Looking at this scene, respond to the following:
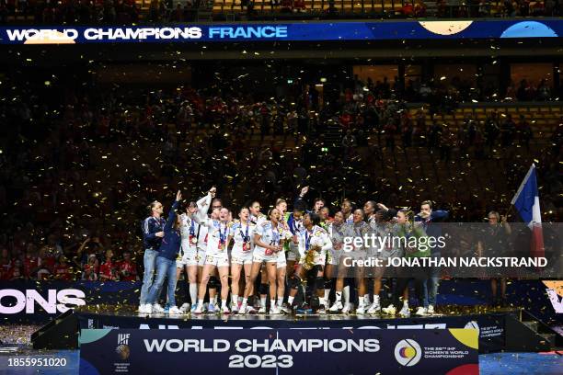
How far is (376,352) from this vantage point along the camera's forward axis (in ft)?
37.5

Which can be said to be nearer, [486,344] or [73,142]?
[486,344]

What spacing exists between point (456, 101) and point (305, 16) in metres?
4.68

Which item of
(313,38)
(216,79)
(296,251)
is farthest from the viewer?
(216,79)

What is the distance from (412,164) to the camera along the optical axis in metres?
23.8

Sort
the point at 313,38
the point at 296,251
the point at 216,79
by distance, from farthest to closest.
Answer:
the point at 216,79, the point at 313,38, the point at 296,251

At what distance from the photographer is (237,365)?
37.3ft

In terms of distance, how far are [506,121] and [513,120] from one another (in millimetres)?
1027

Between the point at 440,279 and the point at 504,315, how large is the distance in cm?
156

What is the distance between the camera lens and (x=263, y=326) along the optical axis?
44.9 ft

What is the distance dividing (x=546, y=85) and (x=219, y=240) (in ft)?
50.3

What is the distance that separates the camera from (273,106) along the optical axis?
84.0 feet

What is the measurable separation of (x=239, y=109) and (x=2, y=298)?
9.63m

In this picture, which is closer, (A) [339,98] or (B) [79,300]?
(B) [79,300]

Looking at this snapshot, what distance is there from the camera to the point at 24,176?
74.1 ft

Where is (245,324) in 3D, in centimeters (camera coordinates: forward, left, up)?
(1373, 52, -195)

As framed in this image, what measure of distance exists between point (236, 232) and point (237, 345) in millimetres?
3375

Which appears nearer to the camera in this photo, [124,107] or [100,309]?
[100,309]

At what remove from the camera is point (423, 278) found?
1466 centimetres

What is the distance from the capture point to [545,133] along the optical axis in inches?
982

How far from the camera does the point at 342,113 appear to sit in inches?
960

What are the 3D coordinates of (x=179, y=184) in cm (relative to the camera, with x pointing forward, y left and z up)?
(2266, 238, 8)

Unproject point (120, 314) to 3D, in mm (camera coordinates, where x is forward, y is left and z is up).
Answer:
(14312, 2389, -1886)
